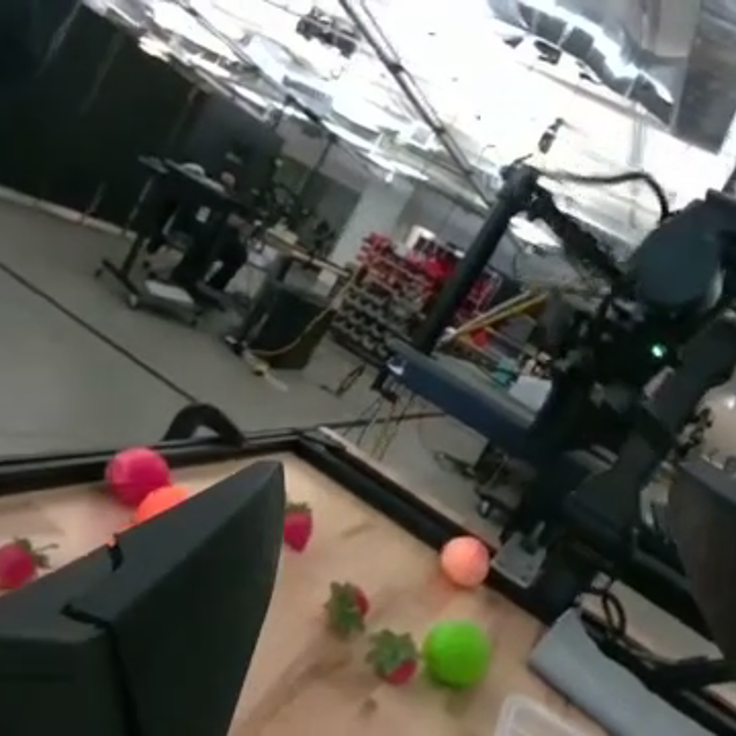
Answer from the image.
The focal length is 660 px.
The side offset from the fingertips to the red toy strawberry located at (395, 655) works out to 30 millimeters left.
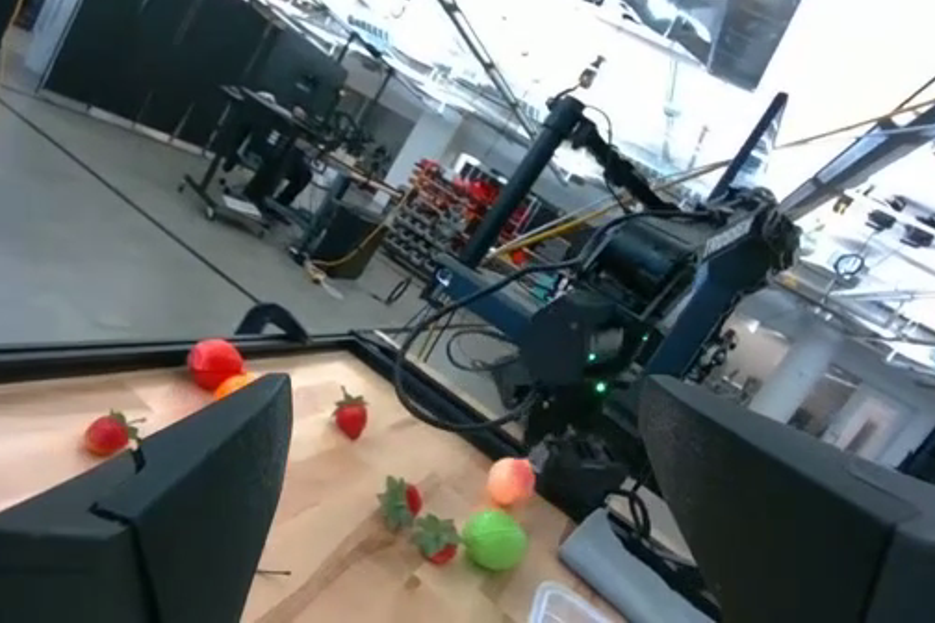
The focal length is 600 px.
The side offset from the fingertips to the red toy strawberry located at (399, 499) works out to 24 millimeters left.
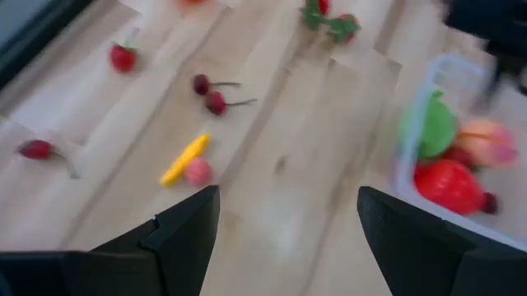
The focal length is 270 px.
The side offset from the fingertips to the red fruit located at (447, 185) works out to 159 millimeters right.
